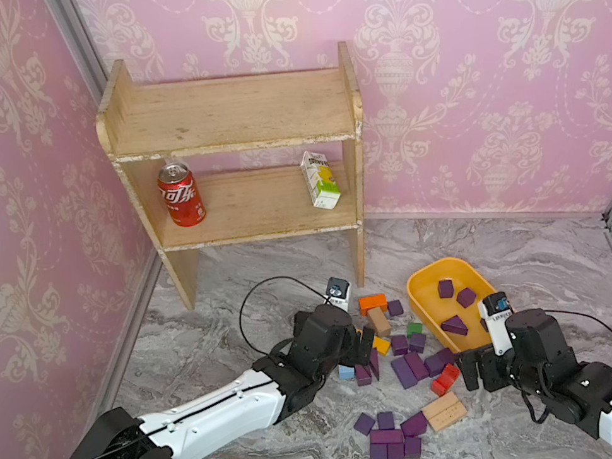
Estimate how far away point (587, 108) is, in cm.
101.9
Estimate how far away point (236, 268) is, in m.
1.126
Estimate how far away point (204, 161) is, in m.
1.139
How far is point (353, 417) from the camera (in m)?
0.895
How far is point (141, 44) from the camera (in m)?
0.915
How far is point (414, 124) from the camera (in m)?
1.048
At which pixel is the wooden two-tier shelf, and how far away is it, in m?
(243, 205), 0.959 m
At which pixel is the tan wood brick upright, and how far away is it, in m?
(381, 324), 1.000 m
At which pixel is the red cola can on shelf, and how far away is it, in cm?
(177, 188), 83.9 cm
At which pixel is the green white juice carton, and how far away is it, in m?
(320, 178), 0.925 m
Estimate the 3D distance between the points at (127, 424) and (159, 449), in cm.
4.4
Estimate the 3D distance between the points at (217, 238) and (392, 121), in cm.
46.1
